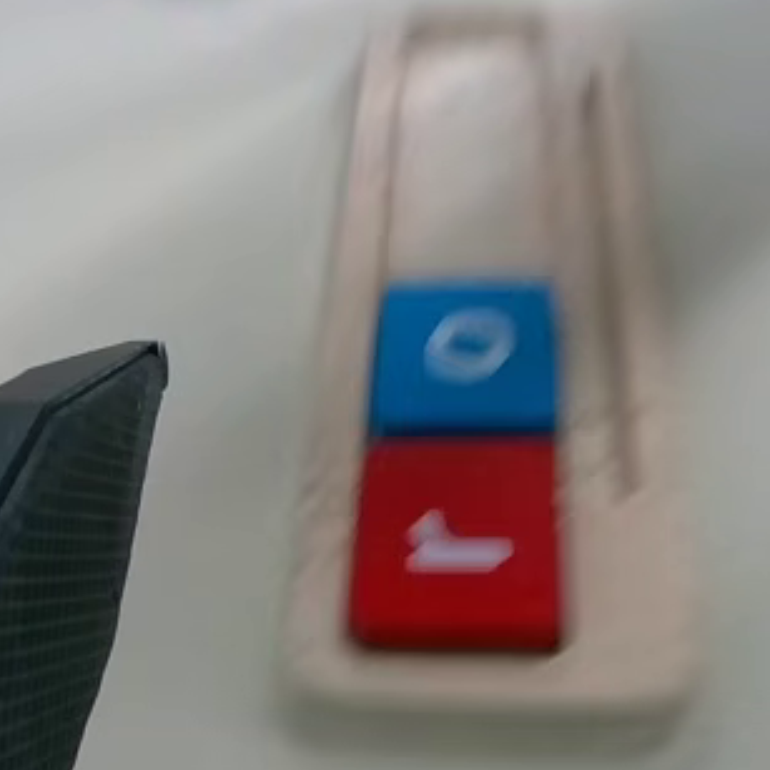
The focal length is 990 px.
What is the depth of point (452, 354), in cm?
16.1
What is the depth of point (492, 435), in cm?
15.3
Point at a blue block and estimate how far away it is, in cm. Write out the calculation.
Location: (465, 352)
Endpoints: (374, 358), (555, 358)
Apparent span = 555 - 374 = 181 px
Actual span ≈ 2.9 cm
Distance from the camera = focal length * actual span / apparent span = 990 * 2.9 / 181 = 15.9 cm
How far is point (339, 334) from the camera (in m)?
0.177
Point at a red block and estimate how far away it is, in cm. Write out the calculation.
Location: (455, 553)
Endpoints: (455, 442), (455, 650)
Apparent span = 650 - 442 = 208 px
Actual span ≈ 3.1 cm
Distance from the camera = focal length * actual span / apparent span = 990 * 3.1 / 208 = 14.8 cm
